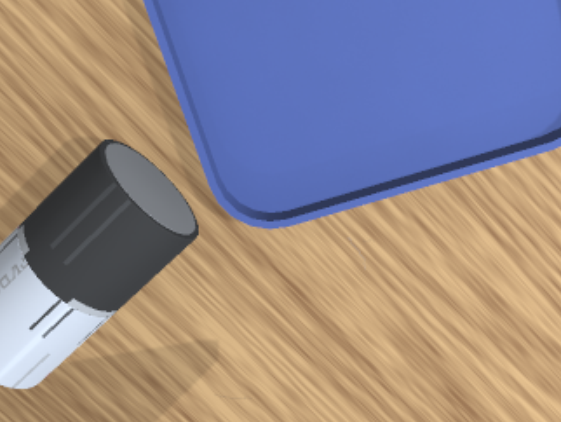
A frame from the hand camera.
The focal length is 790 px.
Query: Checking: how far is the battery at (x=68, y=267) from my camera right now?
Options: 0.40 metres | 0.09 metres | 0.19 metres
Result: 0.19 metres
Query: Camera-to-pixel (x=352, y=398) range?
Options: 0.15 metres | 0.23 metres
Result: 0.23 metres
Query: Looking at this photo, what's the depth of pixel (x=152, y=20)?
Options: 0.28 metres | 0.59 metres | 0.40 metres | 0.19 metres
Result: 0.19 metres
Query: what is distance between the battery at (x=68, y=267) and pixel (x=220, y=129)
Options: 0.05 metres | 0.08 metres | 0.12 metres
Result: 0.05 metres
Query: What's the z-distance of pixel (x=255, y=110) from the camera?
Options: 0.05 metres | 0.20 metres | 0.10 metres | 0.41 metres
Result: 0.20 metres
